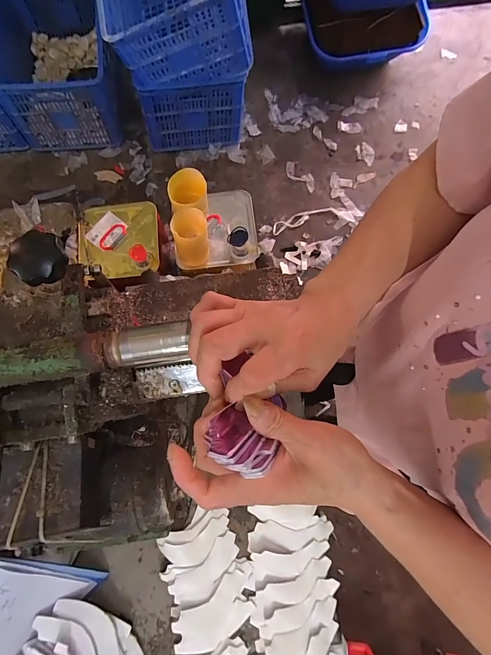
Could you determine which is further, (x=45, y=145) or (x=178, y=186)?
(x=45, y=145)

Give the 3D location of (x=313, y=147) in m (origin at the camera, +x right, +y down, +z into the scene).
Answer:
(0.285, -0.806, 1.514)

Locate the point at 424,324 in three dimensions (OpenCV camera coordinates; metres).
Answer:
(0.128, -0.002, 0.256)

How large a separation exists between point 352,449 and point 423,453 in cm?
9.3

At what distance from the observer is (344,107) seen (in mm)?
1592

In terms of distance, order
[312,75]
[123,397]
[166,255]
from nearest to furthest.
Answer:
[123,397]
[166,255]
[312,75]

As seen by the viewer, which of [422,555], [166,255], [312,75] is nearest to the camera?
[422,555]

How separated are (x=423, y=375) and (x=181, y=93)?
4.357 feet

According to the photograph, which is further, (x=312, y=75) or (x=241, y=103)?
(x=312, y=75)

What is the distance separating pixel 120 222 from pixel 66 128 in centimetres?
70.3

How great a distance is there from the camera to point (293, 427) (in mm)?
213

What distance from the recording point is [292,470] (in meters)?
0.21

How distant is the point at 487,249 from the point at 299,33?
2028mm

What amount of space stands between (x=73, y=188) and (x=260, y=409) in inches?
58.39

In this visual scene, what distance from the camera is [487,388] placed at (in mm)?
215

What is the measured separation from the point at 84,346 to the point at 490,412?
0.30 metres

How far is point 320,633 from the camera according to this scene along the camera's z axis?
1.544 ft

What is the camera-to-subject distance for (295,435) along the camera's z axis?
210 millimetres

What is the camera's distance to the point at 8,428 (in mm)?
288

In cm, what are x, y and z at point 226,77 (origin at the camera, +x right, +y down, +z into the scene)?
(-8.2, -89.1, 117.4)

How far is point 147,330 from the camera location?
297mm

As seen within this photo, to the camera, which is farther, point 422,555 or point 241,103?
point 241,103

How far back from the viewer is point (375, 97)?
1624mm
